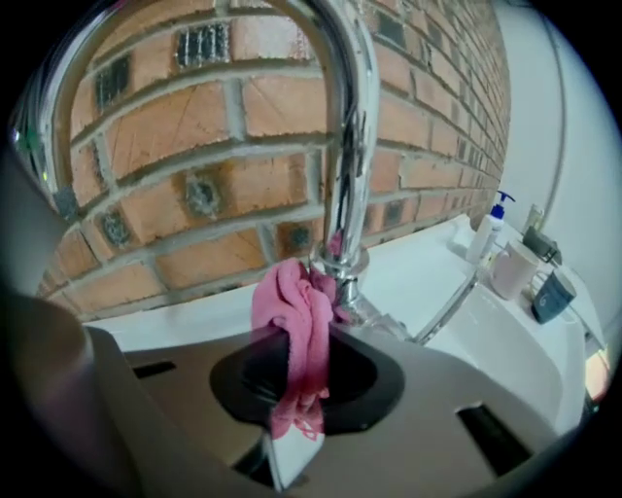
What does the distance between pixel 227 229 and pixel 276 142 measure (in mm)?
85

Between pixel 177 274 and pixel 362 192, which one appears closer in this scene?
pixel 362 192

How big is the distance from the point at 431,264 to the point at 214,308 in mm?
344

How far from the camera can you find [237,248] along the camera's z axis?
13.6cm

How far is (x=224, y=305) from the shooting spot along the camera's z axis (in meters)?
0.15

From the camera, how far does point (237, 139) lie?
3.49 inches

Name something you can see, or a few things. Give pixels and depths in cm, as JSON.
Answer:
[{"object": "cloth", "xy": [292, 311], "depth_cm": 9.3}, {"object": "faucet", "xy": [345, 146], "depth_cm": 5.3}]

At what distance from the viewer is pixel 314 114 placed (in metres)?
0.10

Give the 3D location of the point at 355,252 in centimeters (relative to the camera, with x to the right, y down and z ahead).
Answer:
(2.9, 0.3, 9.2)

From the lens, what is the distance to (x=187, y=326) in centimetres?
12.9

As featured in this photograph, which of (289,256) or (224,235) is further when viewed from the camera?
(289,256)

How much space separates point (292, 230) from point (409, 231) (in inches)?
8.86

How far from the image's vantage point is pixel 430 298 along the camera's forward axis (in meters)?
0.18

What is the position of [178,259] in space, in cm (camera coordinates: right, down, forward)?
(-13.0, 1.2, 11.5)

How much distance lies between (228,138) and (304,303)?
0.13 metres

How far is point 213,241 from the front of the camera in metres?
0.12

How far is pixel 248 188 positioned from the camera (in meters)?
0.11

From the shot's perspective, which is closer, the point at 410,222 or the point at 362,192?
the point at 362,192
